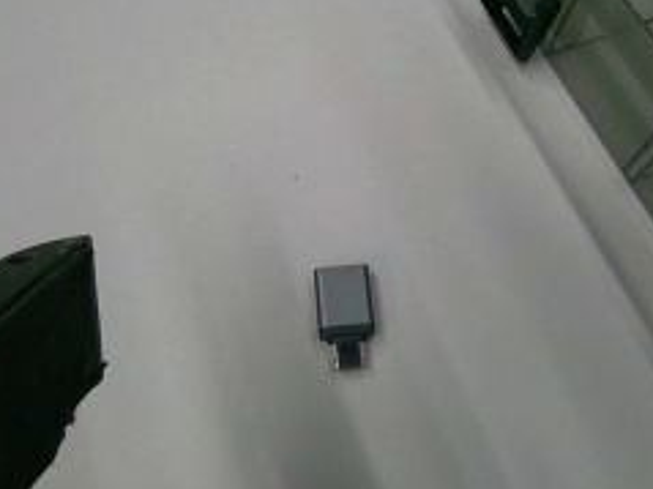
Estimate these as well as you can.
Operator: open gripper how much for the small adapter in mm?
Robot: 14 mm.
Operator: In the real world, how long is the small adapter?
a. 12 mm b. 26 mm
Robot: b. 26 mm
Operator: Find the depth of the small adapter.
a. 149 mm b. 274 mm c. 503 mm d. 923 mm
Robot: a. 149 mm
